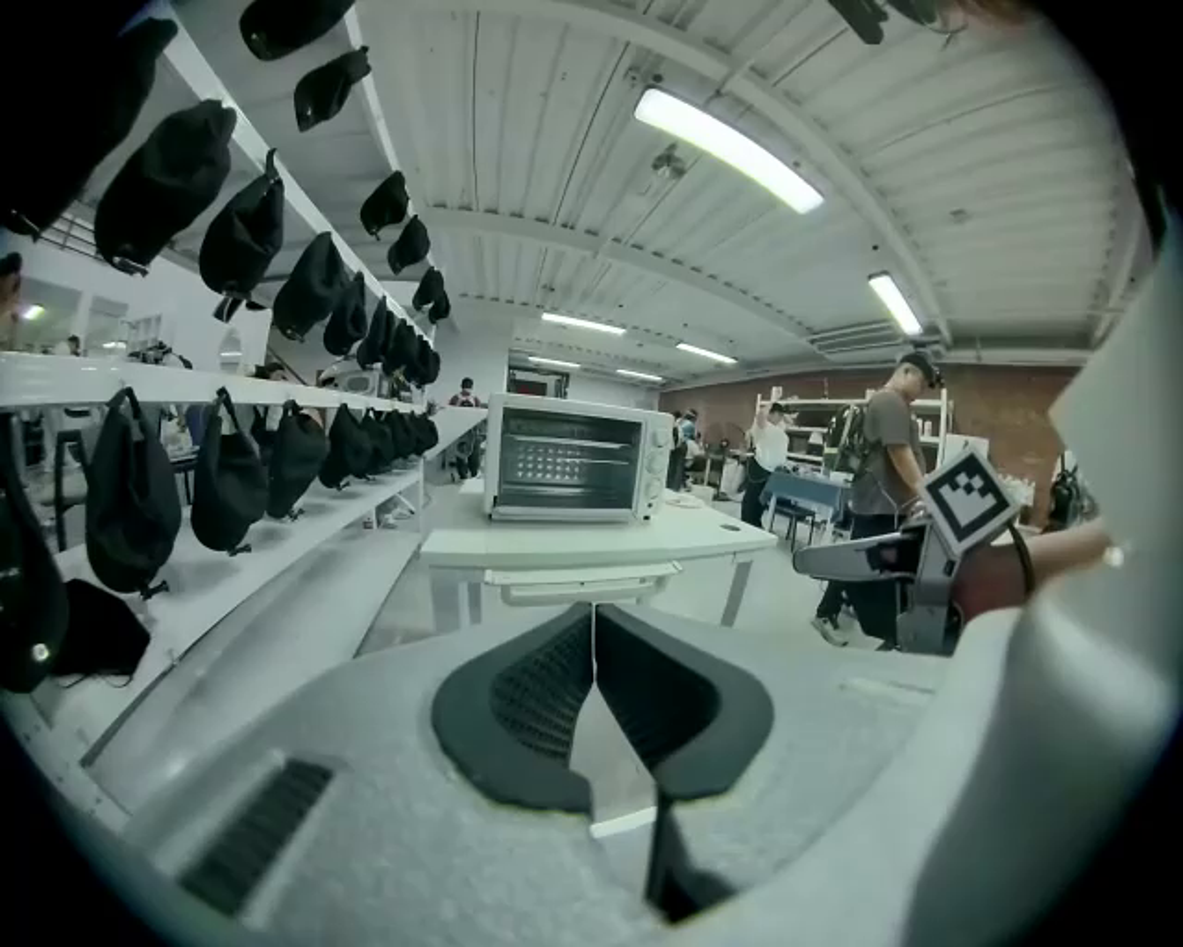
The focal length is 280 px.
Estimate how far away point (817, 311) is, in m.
2.710
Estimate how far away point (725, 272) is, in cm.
251.2
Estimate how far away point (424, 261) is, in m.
1.174
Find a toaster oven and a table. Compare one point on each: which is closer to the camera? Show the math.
Toaster oven: at (573, 459), depth ≈ 62.7 cm
Table: at (610, 546), depth ≈ 50.6 cm
Compare the depths: 50.6 < 62.7
Closer to the camera: table
